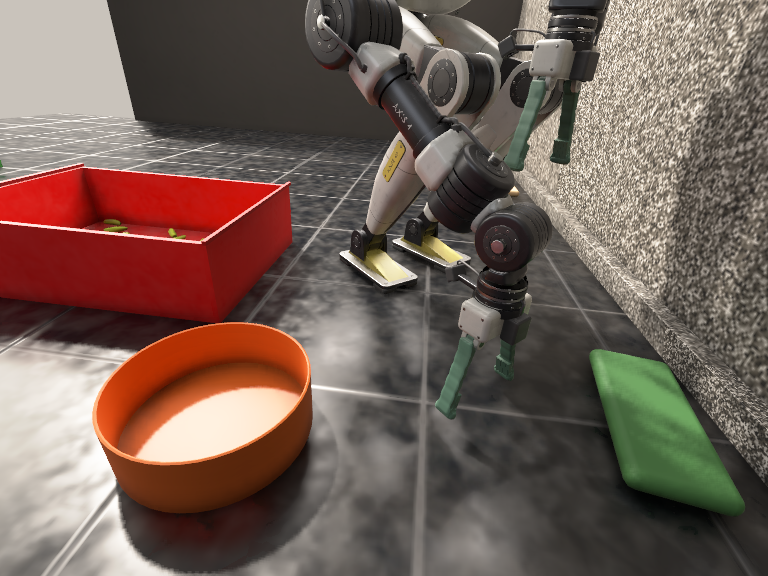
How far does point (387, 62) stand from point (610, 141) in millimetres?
951

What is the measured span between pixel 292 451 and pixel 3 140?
114.45 inches

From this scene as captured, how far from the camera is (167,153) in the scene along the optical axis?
7.041 feet

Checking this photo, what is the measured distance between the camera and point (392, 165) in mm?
747

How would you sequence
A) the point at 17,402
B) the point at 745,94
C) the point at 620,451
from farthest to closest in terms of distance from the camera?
the point at 745,94
the point at 17,402
the point at 620,451

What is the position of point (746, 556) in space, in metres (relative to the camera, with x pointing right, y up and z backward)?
(0.409, -0.303, -0.426)

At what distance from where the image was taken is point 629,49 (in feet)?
3.514

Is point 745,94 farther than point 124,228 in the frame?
No

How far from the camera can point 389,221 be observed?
2.877 feet

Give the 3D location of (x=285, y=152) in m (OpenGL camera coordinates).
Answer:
(-0.621, 0.854, -2.381)

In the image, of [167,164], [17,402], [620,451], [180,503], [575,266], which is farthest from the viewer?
[167,164]

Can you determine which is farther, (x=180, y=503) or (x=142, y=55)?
(x=142, y=55)

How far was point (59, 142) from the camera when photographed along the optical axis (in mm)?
2240

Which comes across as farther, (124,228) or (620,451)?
(124,228)

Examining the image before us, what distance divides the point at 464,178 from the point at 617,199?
32.89 inches

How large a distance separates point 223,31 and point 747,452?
363.4cm

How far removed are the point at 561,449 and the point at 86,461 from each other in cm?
63.3

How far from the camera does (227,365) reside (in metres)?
0.643

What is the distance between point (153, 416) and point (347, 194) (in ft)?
4.080

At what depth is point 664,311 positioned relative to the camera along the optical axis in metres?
0.779

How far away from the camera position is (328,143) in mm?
2789

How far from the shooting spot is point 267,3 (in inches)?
108.27

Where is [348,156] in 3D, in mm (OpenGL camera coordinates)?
(-224, 831, -2387)
